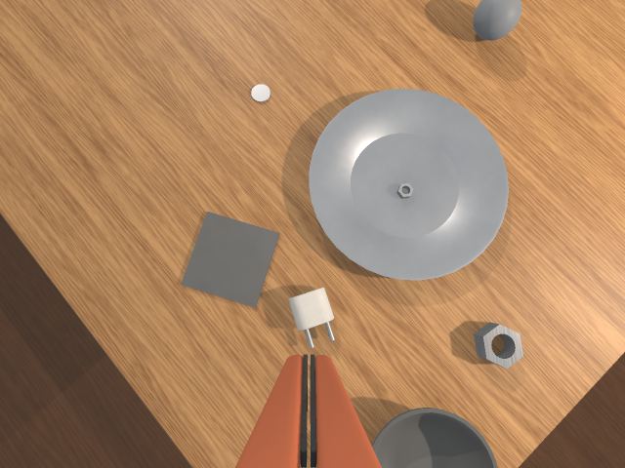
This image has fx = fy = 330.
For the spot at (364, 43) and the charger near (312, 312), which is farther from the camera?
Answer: the spot at (364, 43)
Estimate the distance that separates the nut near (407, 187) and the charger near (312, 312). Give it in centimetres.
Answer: 14.8 cm
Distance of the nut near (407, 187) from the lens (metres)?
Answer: 0.313 m
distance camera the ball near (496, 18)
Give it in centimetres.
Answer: 31.4 cm
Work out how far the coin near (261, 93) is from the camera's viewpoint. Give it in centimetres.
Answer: 33.5 cm
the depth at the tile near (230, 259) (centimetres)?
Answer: 30.6 cm
